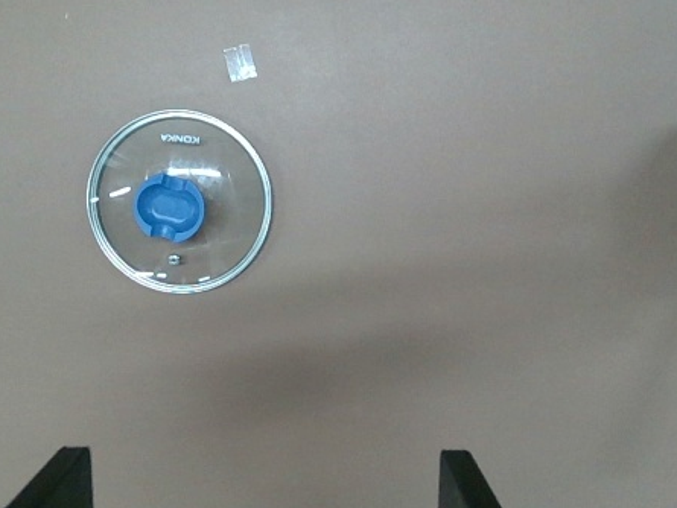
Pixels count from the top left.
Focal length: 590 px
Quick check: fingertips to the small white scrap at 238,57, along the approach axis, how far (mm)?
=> 392 mm
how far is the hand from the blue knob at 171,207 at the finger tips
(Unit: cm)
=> 37.1 cm
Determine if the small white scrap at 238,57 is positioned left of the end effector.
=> yes
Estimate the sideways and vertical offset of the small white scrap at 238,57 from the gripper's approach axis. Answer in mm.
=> left: 52 mm, up: 194 mm
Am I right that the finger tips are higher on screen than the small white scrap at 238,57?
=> no
